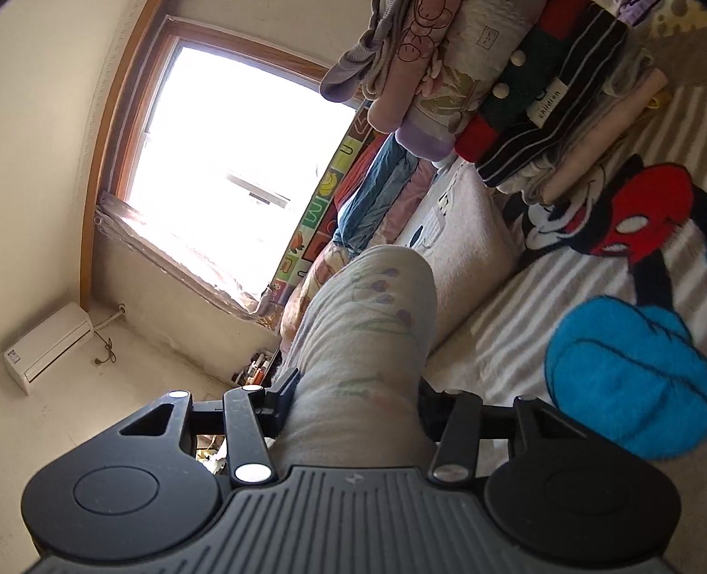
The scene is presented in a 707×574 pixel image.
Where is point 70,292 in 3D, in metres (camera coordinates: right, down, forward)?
(-2.282, 0.027, 2.011)

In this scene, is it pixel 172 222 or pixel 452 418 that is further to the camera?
pixel 172 222

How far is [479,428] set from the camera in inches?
2.86

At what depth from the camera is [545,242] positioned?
24.6 centimetres

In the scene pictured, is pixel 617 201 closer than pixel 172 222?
Yes

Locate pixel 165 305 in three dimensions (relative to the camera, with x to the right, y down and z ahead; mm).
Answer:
(-1383, 125, 2217)

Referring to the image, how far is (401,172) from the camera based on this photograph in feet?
3.786

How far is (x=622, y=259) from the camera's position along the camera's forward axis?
0.488ft

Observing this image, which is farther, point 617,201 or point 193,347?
point 193,347

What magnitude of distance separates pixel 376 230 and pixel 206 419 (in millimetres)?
1190

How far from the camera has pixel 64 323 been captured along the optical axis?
1814mm

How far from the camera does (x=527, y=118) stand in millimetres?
211

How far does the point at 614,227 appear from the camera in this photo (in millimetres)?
167

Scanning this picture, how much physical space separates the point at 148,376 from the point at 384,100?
2.580m

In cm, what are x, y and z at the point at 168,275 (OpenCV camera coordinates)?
(-125.7, -8.4, 205.4)

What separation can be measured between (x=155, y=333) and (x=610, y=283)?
2.844 meters

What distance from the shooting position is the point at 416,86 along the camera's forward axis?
0.698 ft

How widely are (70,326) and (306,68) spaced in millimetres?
2355

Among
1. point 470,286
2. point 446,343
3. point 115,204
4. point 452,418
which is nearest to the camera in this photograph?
point 452,418

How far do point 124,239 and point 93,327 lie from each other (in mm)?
815

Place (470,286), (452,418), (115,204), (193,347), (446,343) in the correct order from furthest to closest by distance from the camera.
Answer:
1. (193,347)
2. (115,204)
3. (446,343)
4. (470,286)
5. (452,418)

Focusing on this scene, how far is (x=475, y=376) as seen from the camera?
0.252 m

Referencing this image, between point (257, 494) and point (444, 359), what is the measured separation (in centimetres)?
29.3
